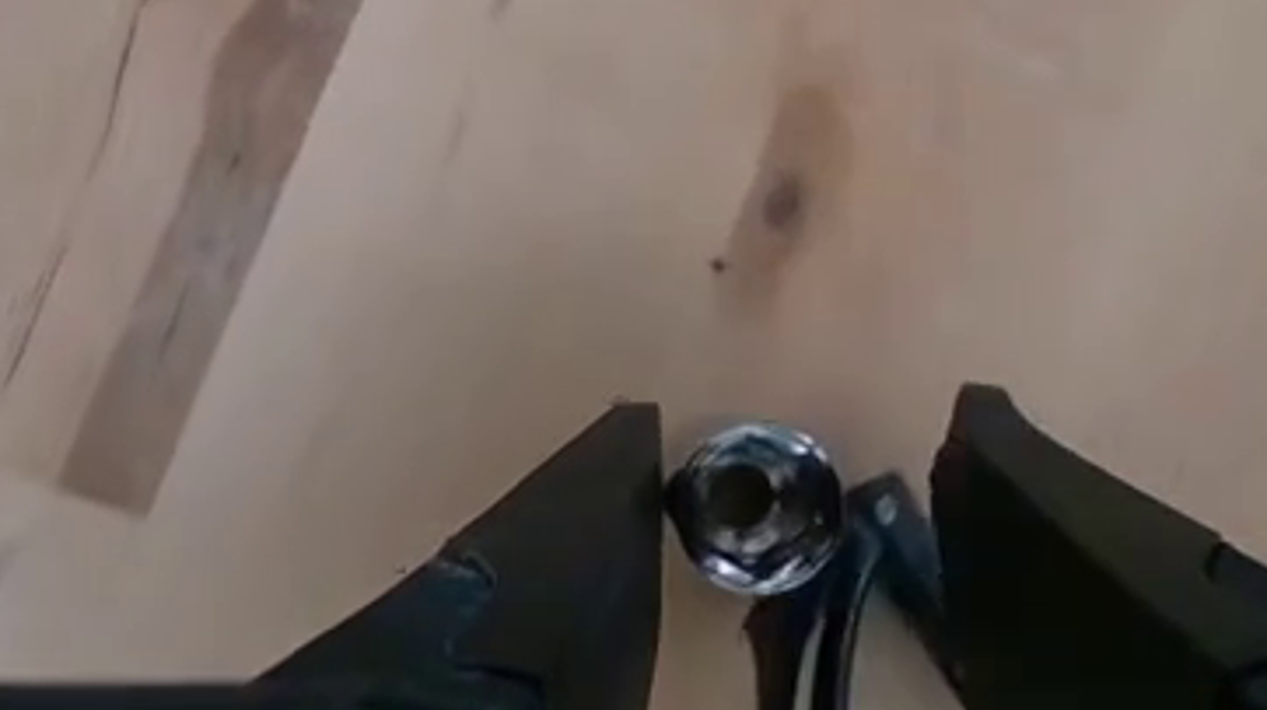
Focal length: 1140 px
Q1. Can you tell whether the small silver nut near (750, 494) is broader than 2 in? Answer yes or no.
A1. No

